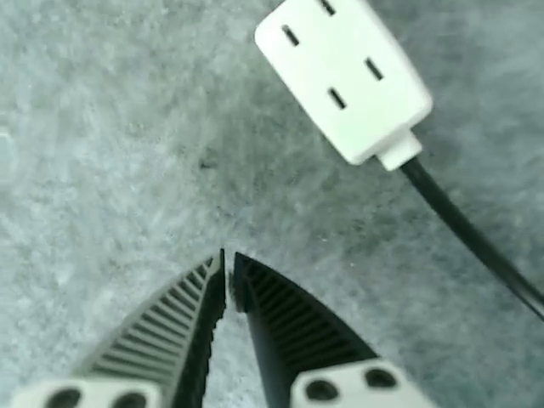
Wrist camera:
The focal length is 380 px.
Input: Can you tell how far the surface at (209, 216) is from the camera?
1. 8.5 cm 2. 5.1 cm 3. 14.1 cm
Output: 3
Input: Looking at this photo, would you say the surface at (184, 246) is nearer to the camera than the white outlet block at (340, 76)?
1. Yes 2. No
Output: 2
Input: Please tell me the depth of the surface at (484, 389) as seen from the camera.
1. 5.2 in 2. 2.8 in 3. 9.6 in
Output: 1
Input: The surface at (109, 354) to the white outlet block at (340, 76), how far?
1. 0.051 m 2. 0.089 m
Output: 2
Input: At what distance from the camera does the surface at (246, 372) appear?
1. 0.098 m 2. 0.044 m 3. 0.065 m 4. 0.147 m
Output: 4
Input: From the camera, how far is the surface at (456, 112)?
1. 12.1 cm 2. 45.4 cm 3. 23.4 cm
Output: 1
